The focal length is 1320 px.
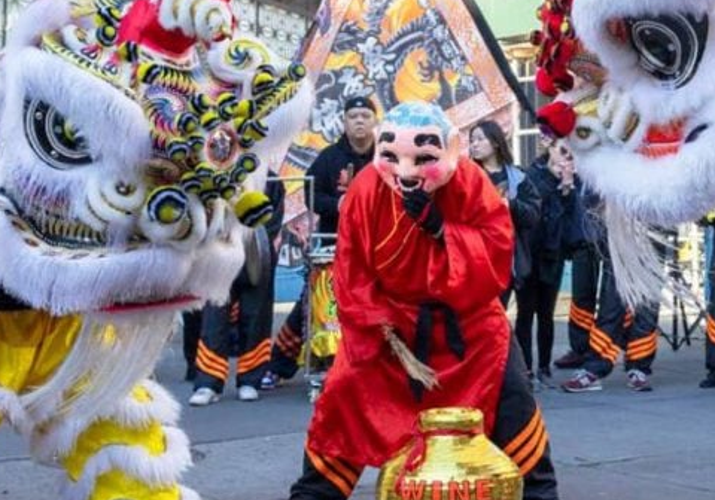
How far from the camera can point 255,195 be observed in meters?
3.62

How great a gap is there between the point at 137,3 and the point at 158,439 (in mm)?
1267

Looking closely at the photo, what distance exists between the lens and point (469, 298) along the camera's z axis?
441 cm

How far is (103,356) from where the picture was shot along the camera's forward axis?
3.69m

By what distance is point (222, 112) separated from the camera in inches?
135

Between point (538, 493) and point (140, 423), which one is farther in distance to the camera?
point (538, 493)

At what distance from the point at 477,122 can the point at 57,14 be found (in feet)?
17.9

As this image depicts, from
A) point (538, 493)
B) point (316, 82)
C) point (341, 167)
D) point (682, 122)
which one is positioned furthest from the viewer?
point (316, 82)

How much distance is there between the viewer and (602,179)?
328 cm

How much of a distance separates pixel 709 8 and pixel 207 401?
17.1 feet

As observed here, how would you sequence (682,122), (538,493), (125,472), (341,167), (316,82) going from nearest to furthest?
(682,122) → (125,472) → (538,493) → (341,167) → (316,82)

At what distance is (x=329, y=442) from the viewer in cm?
464

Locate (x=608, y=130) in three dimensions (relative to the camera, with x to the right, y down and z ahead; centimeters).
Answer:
(64, -30, 331)

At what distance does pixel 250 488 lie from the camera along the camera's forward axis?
5.47m

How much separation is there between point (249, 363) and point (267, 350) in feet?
0.49

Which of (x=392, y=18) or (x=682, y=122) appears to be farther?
(x=392, y=18)

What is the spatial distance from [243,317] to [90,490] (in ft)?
13.8

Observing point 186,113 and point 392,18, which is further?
point 392,18

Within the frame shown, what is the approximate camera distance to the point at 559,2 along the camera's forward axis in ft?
11.1

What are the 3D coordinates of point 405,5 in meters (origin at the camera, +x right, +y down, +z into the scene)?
(0.37, -1.86, 9.99)

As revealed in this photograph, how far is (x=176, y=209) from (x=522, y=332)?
5.54 m

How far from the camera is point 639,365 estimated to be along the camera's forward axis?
8525 mm

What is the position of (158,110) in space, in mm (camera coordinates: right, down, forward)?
(-502, -353, 3387)
